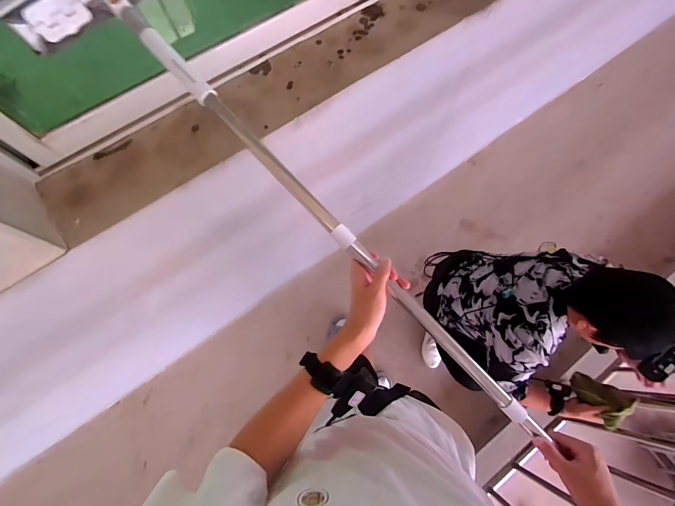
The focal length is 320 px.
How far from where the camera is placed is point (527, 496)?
111.4 cm

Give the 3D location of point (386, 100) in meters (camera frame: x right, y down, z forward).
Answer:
(0.139, -0.430, 0.894)

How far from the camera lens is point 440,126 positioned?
129.0 centimetres

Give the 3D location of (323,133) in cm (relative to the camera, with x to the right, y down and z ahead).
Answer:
(-3.5, -30.3, 80.3)

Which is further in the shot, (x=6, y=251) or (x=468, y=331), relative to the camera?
(x=468, y=331)

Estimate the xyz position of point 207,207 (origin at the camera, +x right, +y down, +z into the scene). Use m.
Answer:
(-0.333, -0.117, 0.807)

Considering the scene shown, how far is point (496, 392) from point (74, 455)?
73.63 inches

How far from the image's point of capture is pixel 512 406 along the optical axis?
1.560 feet

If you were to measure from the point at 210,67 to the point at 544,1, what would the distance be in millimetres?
1650

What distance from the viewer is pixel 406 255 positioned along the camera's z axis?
5.301ft

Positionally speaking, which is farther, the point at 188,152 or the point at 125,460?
the point at 125,460

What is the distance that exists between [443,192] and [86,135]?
4.590 ft

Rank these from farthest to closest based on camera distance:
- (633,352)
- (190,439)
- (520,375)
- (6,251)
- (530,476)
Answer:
(190,439) > (530,476) > (520,375) > (633,352) > (6,251)

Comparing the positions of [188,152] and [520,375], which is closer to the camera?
[188,152]

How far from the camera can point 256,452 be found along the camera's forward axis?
392 mm

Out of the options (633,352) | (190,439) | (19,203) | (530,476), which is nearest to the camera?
(19,203)

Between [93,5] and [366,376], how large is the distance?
72.7 centimetres

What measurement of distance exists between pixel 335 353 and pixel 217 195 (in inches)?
20.90

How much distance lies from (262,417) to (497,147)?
189.8cm

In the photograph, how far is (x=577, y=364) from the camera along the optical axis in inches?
52.93

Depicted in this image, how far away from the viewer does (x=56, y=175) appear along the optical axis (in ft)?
2.264

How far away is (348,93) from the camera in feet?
2.566

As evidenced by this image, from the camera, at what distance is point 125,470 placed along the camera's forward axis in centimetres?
150.0
